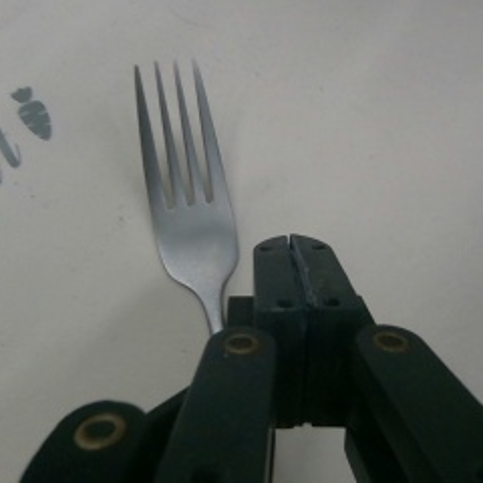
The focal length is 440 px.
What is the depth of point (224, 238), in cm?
13.4
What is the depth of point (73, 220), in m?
0.130
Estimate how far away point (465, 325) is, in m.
0.138
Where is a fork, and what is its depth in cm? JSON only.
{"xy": [190, 212], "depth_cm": 13.5}
